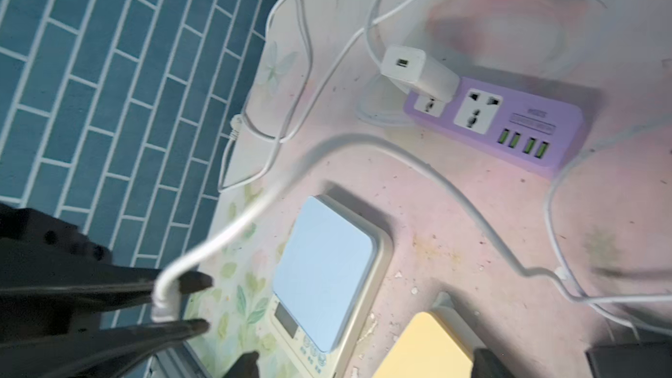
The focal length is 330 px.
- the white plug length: 0.073 metres
